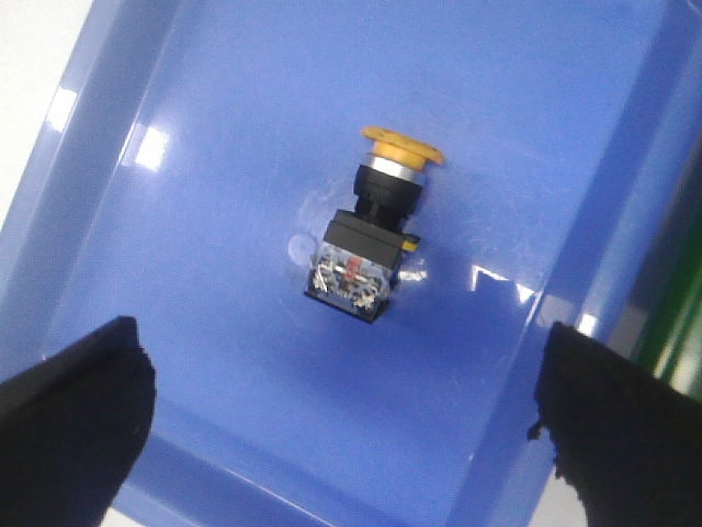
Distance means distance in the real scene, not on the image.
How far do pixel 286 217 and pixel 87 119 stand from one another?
103 millimetres

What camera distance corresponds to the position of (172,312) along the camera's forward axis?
26.9cm

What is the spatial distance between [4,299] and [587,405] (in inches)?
10.08

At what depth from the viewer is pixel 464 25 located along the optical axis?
25.4 cm

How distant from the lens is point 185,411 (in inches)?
10.50

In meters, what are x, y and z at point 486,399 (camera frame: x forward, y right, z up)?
(0.243, 0.061, -0.072)

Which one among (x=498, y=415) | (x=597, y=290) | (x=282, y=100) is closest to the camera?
(x=597, y=290)

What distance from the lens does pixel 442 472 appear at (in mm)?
245

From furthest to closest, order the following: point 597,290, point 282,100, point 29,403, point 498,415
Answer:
point 282,100 → point 498,415 → point 597,290 → point 29,403

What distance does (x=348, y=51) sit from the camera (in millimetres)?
261

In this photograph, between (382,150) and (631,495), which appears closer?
(631,495)

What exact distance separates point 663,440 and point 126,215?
0.845ft

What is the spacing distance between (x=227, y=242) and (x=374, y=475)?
13.0 cm

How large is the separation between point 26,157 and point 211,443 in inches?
6.73

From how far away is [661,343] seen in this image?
0.581ft

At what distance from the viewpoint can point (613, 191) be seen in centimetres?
22.1

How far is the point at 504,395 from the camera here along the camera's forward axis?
241mm

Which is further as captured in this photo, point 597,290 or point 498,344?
point 498,344

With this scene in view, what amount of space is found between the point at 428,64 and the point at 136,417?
21.0cm

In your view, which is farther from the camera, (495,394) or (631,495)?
(495,394)

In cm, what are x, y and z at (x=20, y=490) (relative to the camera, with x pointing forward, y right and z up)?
(6.9, -4.2, -3.2)

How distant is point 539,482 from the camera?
0.716 feet

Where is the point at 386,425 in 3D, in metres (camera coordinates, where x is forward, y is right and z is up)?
(0.250, 0.016, -0.086)
